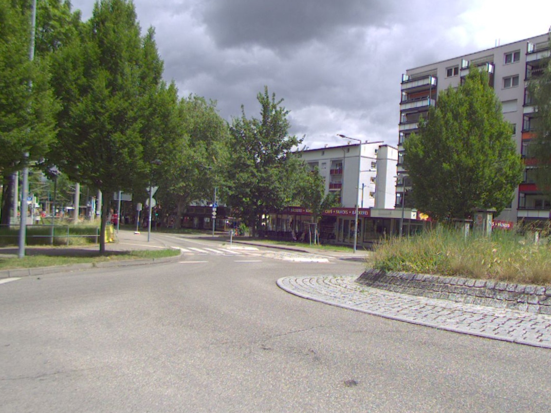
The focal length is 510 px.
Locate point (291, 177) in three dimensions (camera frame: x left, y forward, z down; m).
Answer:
(-1.66, 53.94, -2.91)

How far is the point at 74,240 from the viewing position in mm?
25040

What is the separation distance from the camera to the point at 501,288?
8185mm

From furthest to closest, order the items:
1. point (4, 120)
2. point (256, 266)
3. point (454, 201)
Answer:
1. point (454, 201)
2. point (256, 266)
3. point (4, 120)

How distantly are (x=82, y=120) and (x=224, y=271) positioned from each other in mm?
6875

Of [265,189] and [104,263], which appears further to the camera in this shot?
[265,189]

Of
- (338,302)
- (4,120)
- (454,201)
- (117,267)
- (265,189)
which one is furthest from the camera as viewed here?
(265,189)

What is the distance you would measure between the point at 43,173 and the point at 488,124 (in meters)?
23.0

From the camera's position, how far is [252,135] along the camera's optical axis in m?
50.6

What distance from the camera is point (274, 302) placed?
834 centimetres

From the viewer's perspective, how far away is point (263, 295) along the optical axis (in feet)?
29.9

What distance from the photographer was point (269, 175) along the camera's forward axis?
48.6 metres

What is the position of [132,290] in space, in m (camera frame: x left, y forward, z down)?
(2.73, 9.67, 1.54)

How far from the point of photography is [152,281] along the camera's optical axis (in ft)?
36.4

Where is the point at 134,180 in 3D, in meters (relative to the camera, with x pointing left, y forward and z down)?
(4.97, 17.96, -0.88)

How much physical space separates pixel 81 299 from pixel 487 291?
6.76 meters

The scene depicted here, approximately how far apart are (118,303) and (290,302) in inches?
108

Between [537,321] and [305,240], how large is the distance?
38805 millimetres

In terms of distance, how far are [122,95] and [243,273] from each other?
7359mm

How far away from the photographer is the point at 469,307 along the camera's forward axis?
774 cm

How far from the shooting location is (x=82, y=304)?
26.2ft

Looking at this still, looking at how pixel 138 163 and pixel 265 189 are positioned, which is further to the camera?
pixel 265 189
